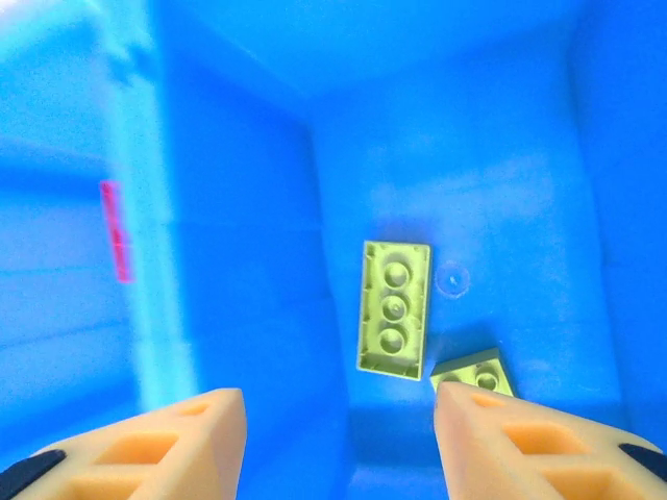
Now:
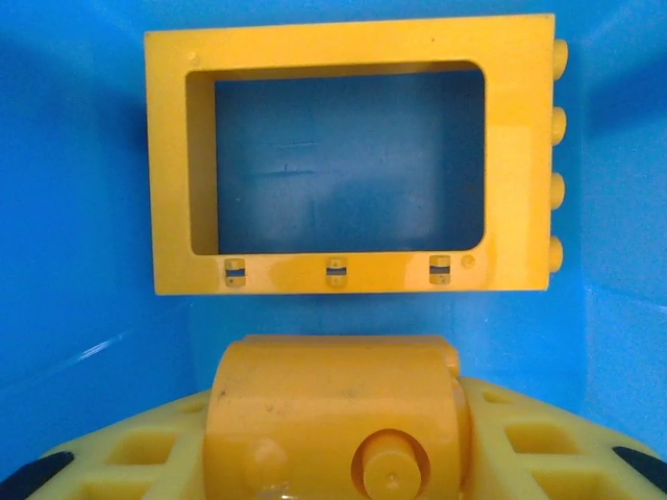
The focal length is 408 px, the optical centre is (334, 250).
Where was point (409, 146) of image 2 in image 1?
out of view
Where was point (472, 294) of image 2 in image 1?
out of view
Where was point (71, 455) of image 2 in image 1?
on the gripper
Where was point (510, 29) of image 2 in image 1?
out of view
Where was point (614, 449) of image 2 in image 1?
on the gripper
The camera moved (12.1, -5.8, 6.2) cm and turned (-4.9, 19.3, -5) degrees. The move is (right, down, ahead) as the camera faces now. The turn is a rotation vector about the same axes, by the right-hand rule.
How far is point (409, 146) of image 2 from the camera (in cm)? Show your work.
Match in image 1: out of view, so can't triangulate
Estimated depth ≈ 12.2 cm
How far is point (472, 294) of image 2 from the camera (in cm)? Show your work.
Match in image 1: out of view, so can't triangulate
Estimated depth ≈ 12.9 cm
